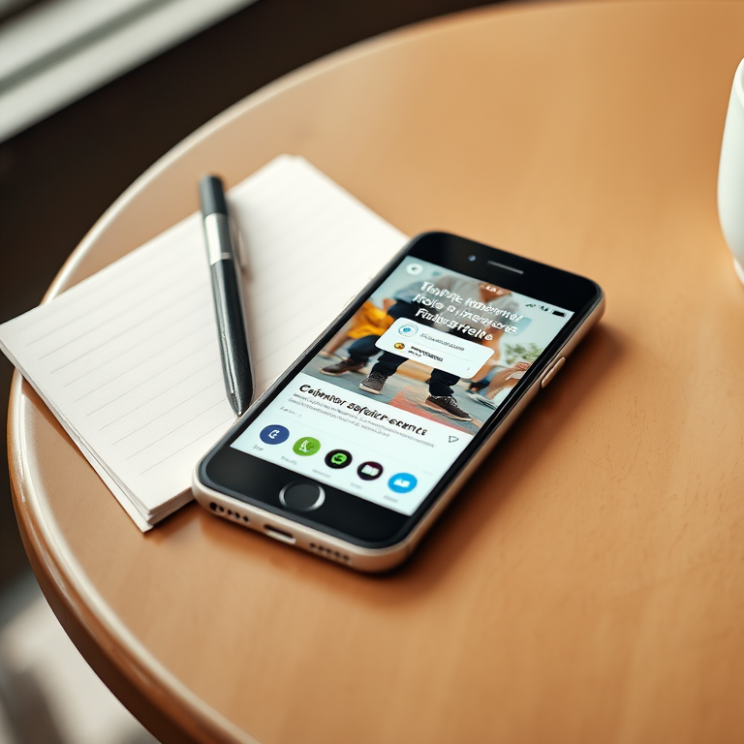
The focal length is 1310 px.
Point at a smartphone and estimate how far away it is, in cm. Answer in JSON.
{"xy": [398, 402], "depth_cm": 42.4}
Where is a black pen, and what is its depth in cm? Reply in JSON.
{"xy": [228, 294], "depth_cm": 45.6}
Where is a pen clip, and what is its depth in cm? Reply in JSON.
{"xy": [237, 240], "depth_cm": 48.4}
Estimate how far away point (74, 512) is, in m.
0.406
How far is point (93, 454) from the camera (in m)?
0.419
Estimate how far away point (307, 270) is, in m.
0.479
